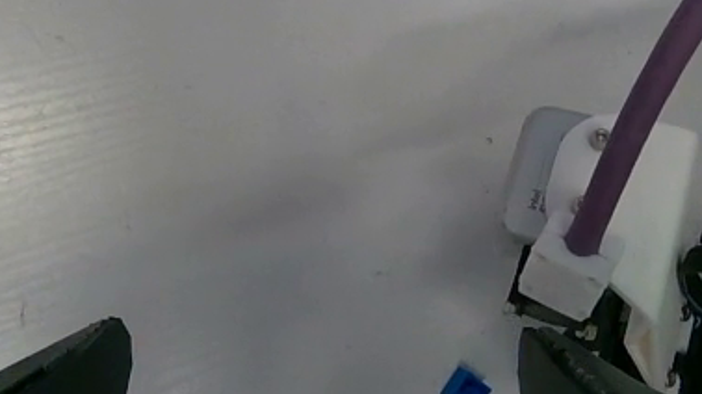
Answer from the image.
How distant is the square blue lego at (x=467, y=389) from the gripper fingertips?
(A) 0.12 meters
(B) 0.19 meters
B
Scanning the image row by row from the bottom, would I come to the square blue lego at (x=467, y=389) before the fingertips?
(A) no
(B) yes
B
